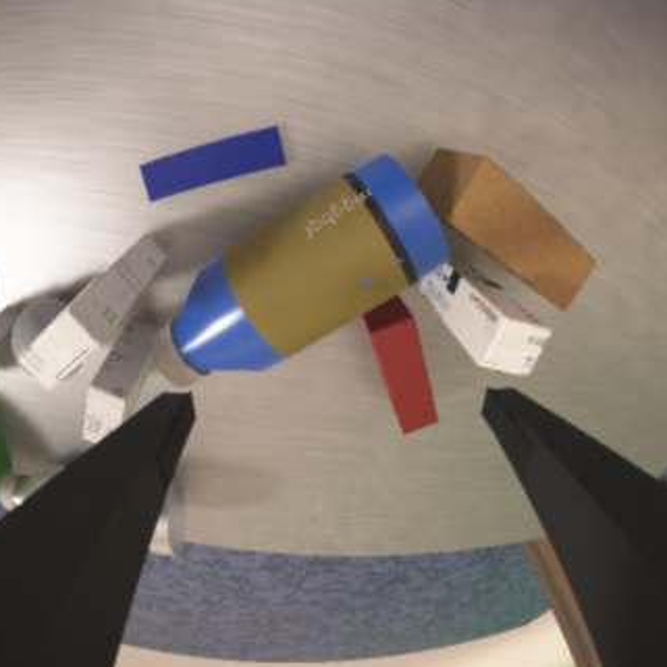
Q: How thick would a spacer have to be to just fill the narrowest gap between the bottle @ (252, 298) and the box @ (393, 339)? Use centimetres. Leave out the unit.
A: 1.3
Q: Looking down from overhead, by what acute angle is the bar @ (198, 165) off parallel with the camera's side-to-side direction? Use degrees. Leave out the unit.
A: 10
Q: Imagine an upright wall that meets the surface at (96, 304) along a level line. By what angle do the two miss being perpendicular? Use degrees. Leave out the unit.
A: 90
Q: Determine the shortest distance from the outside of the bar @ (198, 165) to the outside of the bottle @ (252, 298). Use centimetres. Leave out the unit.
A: 2.0
